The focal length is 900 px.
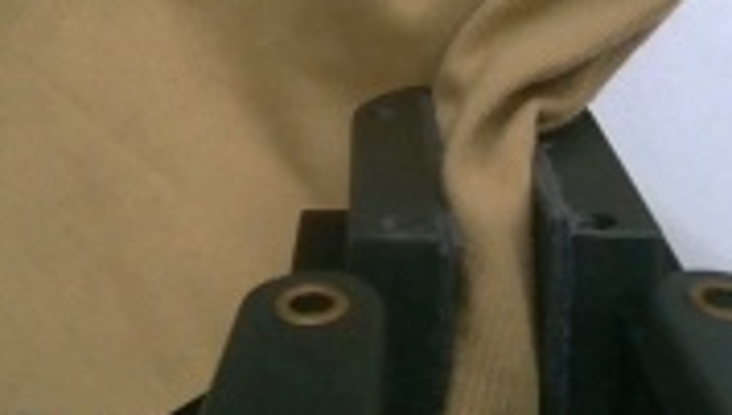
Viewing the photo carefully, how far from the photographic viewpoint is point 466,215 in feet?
0.270

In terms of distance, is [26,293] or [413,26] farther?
[26,293]

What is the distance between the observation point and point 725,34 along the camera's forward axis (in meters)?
0.229

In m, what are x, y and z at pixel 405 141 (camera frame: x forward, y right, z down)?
(0.090, 0.004, -0.007)

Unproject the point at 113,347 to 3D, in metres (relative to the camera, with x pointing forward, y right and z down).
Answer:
(0.112, -0.031, 0.017)

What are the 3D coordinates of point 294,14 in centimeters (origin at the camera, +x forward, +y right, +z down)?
(10.7, -0.9, -2.4)

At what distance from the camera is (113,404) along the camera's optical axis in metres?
0.110

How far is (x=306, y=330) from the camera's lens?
0.220 feet

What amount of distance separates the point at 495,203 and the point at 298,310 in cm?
2.2

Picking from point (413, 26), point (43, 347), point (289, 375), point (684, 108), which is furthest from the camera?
point (684, 108)

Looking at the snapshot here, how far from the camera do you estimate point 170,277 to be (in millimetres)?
111

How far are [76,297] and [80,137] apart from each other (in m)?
0.022

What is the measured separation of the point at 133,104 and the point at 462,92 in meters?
0.052

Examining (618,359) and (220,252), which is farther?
(220,252)

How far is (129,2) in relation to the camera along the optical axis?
12.3 centimetres

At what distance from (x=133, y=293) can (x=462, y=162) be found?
49 mm

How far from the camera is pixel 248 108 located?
11.6cm

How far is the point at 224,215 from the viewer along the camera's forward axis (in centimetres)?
11.1

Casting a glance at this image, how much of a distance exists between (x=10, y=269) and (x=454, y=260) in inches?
2.71

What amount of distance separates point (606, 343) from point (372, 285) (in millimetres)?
21

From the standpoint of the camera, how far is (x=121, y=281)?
0.114 meters

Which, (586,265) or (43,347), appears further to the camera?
(43,347)

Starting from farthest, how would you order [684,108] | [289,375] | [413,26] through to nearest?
1. [684,108]
2. [413,26]
3. [289,375]
